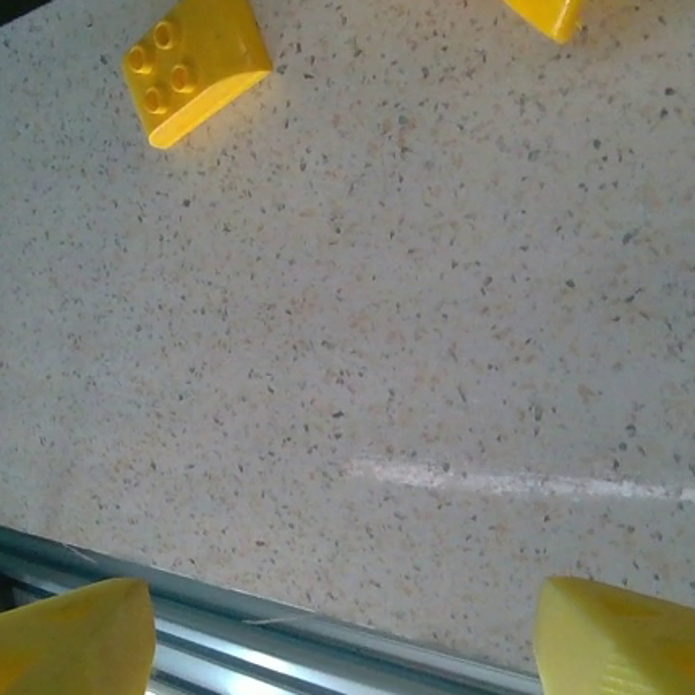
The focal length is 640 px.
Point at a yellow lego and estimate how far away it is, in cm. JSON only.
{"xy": [203, 57], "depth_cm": 22.3}
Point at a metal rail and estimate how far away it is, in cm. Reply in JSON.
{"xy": [347, 689], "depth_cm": 29.5}
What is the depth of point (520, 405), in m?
0.211
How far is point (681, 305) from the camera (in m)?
0.178
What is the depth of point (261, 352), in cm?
26.8
